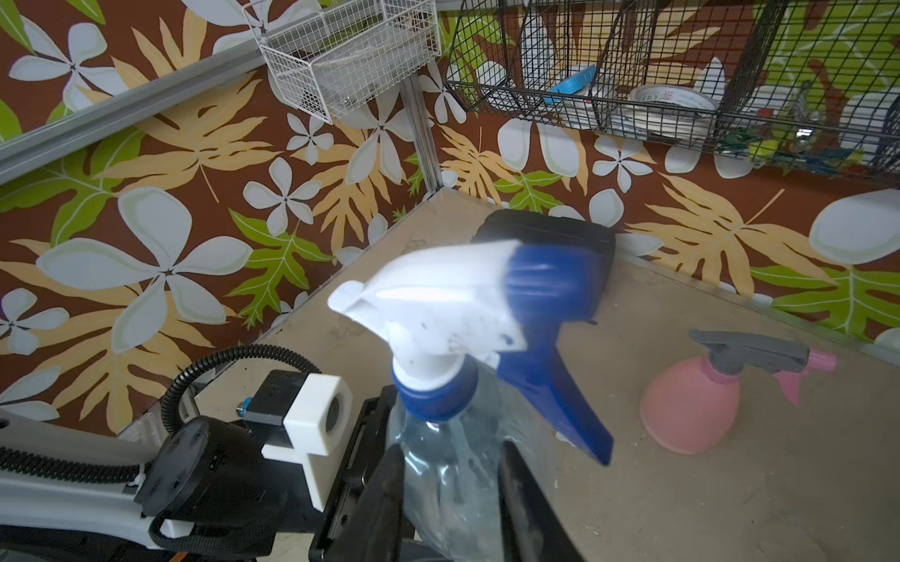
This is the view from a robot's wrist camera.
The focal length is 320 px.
Query: tcp to the pink bottle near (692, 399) along the approach axis, how far
Use inches. No need to be exact.
Result: approximately 7 inches
Query: Should the end effector go left or right so it's aligned with the pink bottle?
Result: right
